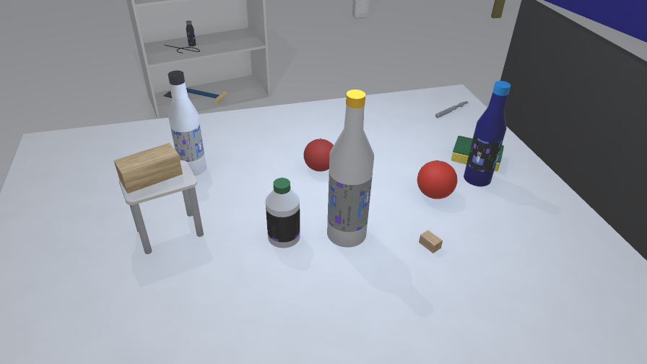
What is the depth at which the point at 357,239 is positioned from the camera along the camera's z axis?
91.2 cm

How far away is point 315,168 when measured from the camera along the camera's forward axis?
3.529ft

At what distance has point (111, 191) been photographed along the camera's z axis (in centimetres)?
103.4

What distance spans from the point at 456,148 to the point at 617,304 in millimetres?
458

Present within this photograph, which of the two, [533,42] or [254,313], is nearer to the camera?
[254,313]

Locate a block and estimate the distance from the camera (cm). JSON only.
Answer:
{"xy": [148, 167], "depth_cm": 82.9}

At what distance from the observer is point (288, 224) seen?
2.891ft

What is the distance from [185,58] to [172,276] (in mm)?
2025

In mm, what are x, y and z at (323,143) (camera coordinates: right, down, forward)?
(1, -84, 1070)

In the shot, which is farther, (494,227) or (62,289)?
(494,227)

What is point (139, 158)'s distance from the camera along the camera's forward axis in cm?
83.8

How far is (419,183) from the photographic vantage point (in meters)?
1.017

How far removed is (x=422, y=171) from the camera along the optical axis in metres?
1.011

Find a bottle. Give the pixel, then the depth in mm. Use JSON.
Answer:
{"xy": [283, 214], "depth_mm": 863}

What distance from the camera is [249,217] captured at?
980mm

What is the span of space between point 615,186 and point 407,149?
479mm

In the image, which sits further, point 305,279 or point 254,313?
point 305,279

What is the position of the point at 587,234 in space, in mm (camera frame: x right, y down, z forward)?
(517, 103, 959)

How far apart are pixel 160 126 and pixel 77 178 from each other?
0.248m
